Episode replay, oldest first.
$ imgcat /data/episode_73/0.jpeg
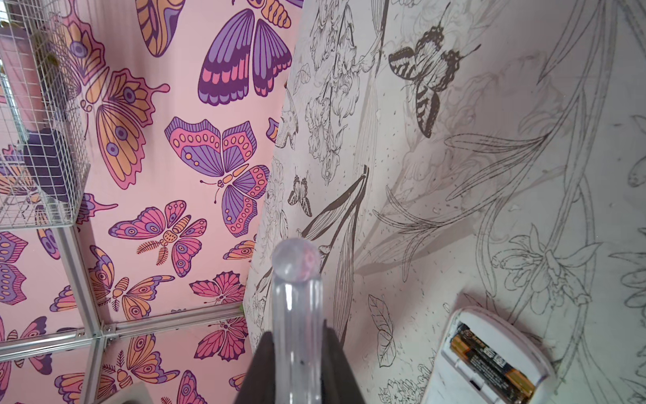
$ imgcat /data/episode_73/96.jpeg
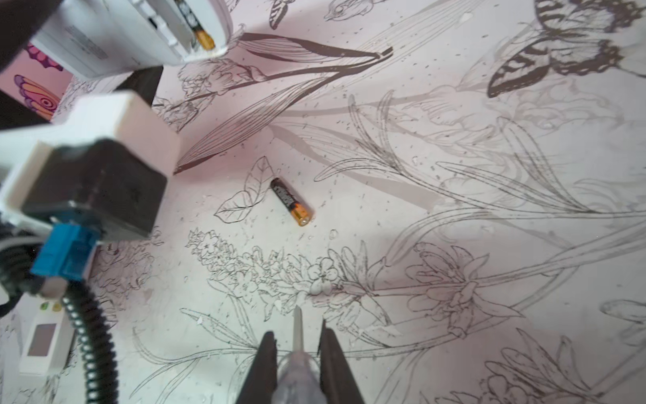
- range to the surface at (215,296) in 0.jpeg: 82.4 cm.
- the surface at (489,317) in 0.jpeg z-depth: 18.3 cm.
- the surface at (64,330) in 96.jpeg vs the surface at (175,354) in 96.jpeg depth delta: 4.0 cm.
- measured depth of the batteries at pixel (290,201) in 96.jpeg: 20.0 cm.
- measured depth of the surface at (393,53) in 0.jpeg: 25.9 cm.
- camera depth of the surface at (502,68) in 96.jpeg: 17.8 cm.
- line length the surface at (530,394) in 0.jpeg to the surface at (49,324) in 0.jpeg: 95.2 cm.
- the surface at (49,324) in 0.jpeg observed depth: 62.9 cm.
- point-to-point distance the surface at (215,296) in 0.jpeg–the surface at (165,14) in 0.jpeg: 70.8 cm.
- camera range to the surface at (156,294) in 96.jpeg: 22.6 cm.
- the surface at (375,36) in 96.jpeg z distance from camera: 22.7 cm.
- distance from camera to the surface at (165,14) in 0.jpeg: 38.4 cm.
